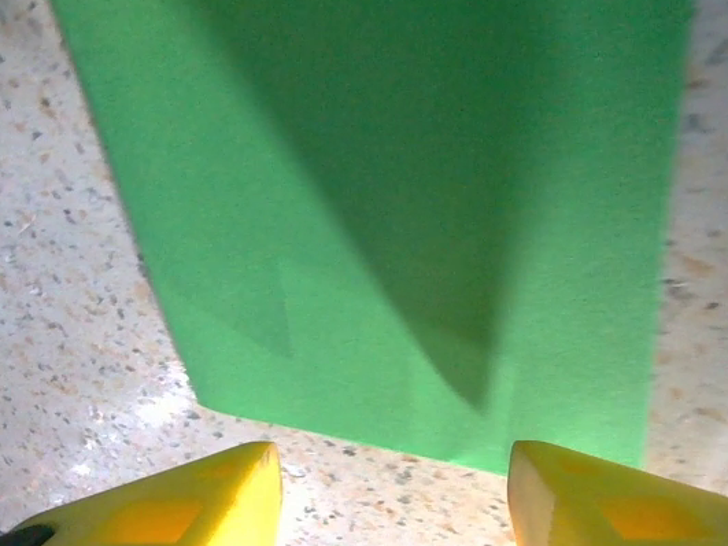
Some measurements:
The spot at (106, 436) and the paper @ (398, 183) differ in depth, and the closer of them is the paper @ (398, 183).
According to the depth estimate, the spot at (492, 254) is 8 cm from the camera.
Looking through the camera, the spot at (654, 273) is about 7 cm away.
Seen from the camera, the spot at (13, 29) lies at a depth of 10 cm.
